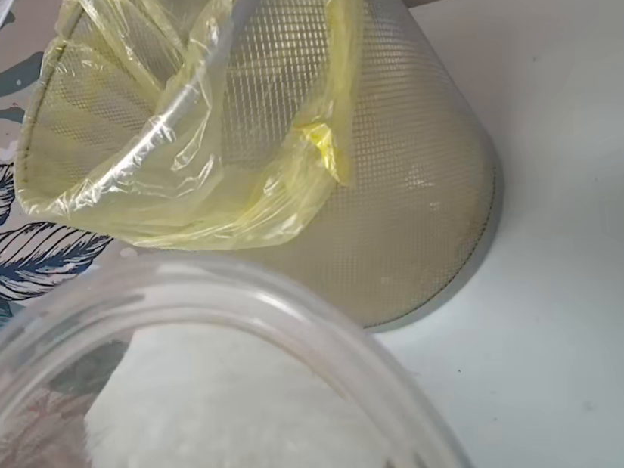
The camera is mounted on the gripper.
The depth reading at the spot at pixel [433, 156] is 36 centimetres.
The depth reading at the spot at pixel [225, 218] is 25 centimetres.
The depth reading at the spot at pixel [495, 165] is 42 centimetres.
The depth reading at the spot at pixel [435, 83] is 35 centimetres.
